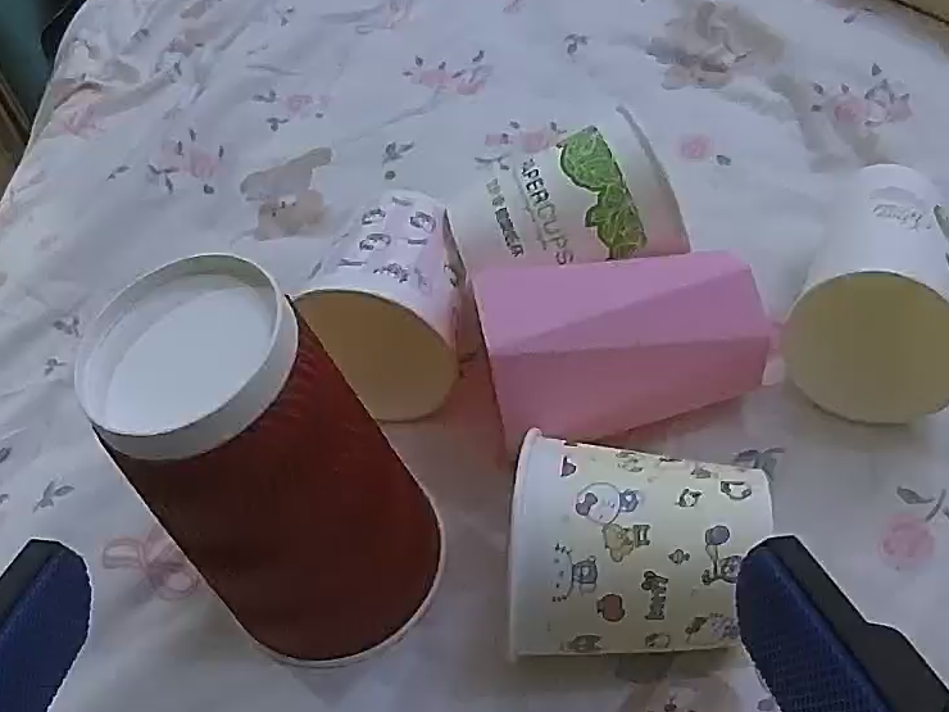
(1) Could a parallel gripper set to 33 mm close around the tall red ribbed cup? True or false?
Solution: false
